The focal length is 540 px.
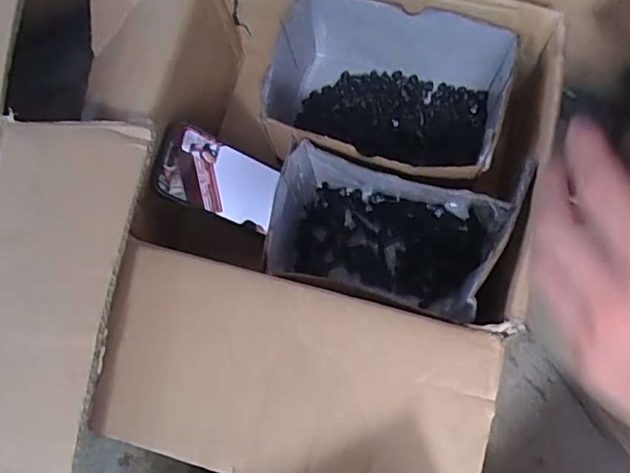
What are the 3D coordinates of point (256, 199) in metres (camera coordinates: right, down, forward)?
(-0.056, -0.035, 0.511)

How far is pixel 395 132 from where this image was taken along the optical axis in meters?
0.548

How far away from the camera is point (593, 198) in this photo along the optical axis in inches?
9.62

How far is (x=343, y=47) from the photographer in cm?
55.9

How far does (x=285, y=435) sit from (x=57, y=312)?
0.179m

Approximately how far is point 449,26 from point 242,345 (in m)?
0.344

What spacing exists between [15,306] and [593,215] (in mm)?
372

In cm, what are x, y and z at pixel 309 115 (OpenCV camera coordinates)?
(-0.5, -12.5, 55.6)

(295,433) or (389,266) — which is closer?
(295,433)

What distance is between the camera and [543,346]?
506 mm

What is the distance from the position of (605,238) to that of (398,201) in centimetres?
30.1

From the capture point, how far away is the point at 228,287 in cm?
39.0

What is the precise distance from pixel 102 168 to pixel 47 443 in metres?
0.194

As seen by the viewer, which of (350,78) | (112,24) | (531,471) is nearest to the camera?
(531,471)

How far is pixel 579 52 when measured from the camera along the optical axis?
515 millimetres

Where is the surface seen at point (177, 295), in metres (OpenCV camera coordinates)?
(-0.099, 0.043, 0.390)

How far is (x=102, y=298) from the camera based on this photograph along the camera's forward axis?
366 millimetres

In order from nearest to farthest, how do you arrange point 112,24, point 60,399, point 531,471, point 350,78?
point 60,399 < point 531,471 < point 112,24 < point 350,78

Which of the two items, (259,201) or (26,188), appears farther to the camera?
(259,201)

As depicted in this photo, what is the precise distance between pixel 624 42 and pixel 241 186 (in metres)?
0.385

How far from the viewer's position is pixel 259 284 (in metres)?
0.393

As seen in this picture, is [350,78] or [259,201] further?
[350,78]

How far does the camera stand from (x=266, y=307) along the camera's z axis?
1.267 ft
